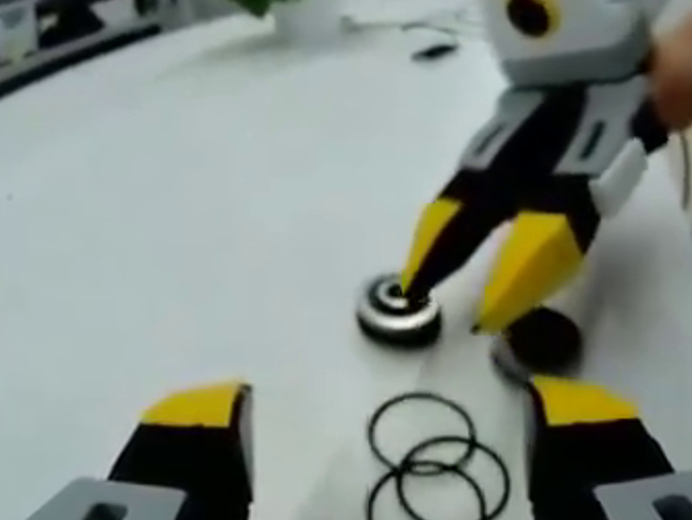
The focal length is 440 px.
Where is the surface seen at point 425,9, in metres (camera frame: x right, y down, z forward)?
(0.229, -0.728, 1.121)

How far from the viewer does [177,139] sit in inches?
17.25

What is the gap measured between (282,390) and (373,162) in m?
0.229

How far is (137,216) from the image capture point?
0.321m

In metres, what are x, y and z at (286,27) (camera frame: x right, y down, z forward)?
(-0.126, -0.457, 0.786)

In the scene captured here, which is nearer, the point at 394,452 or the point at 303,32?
the point at 394,452

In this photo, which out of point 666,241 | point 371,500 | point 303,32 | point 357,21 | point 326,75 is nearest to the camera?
point 371,500

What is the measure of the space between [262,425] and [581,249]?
0.151 meters

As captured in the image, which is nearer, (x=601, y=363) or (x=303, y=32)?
(x=601, y=363)

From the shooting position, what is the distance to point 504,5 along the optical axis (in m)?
0.171

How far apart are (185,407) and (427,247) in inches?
4.96

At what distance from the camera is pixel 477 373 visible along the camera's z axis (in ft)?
0.648

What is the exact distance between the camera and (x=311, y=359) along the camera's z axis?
213 mm

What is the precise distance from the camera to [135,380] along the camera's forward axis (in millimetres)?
202

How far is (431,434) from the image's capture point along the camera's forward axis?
0.176m

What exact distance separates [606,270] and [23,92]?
1097mm

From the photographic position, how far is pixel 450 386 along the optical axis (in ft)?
0.637

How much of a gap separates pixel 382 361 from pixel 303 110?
0.353 meters

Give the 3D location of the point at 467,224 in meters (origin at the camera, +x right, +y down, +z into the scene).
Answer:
(0.055, -0.015, 0.195)

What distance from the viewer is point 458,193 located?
0.652 ft

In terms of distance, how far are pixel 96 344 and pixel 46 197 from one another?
8.92 inches

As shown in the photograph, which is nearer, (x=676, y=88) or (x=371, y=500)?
(x=371, y=500)

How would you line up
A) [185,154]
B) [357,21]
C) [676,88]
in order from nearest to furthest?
[676,88]
[185,154]
[357,21]
